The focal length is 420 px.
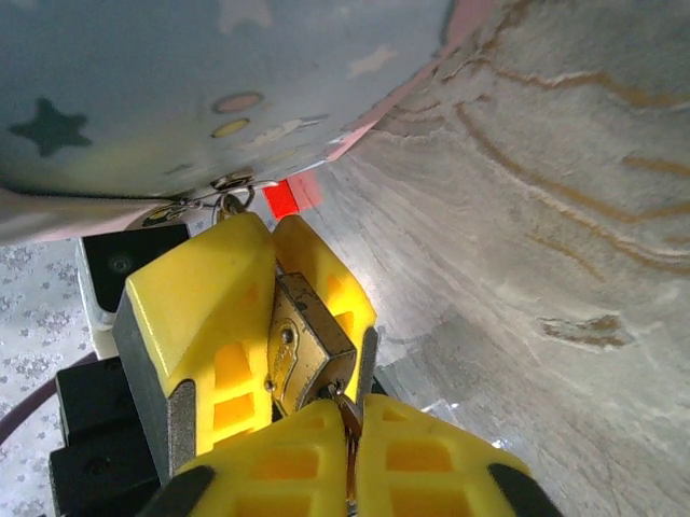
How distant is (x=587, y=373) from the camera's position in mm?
81

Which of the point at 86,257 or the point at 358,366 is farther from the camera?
the point at 86,257

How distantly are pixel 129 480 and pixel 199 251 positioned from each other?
0.074m

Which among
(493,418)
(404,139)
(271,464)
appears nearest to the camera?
(271,464)

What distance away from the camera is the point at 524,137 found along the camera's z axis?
70 mm

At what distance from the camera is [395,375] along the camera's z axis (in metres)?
0.321

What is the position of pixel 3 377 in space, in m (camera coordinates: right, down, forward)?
(-0.563, 0.195, 0.685)

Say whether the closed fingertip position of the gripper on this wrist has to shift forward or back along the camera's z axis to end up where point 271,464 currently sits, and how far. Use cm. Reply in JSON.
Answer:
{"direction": "back", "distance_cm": 2.2}

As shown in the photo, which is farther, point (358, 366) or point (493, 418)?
point (493, 418)

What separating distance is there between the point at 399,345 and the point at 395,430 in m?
0.182

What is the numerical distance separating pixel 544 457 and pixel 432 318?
61 millimetres

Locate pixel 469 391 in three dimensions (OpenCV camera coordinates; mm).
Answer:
(47, 50, 159)

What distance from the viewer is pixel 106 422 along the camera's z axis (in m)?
0.126

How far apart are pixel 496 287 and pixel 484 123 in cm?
4.1

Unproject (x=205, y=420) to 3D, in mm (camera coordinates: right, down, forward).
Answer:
(-32, 37, 95)

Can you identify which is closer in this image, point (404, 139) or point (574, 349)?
point (574, 349)

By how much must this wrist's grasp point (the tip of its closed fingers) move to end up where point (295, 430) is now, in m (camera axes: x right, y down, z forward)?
(-0.010, -0.005, -0.018)

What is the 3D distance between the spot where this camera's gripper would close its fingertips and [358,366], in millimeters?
29

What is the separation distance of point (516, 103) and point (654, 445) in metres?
0.062

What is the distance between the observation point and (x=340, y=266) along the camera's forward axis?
0.106m

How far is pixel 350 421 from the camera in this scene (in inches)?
3.07

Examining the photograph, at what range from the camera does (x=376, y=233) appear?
19.3 cm

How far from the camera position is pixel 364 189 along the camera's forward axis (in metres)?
0.181

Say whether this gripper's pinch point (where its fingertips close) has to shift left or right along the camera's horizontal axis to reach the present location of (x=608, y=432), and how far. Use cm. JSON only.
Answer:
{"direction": "right", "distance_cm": 5.1}

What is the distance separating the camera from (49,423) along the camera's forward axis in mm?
714

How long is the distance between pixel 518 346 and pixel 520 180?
4.8cm

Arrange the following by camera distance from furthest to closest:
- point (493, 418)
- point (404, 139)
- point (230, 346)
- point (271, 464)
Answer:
point (493, 418)
point (404, 139)
point (230, 346)
point (271, 464)
